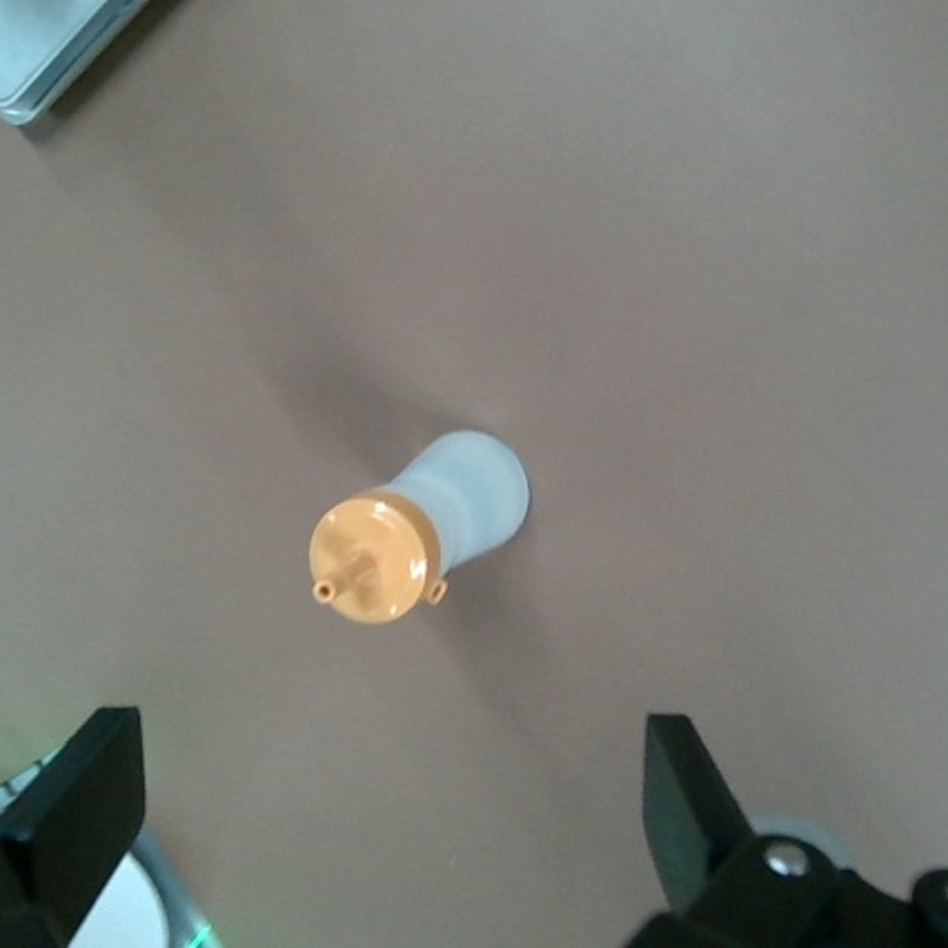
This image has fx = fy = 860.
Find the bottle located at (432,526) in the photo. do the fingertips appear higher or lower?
Lower
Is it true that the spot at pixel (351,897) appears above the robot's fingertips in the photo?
No
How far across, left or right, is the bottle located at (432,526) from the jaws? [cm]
0.2 right
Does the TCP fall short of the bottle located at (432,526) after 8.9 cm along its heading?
Yes
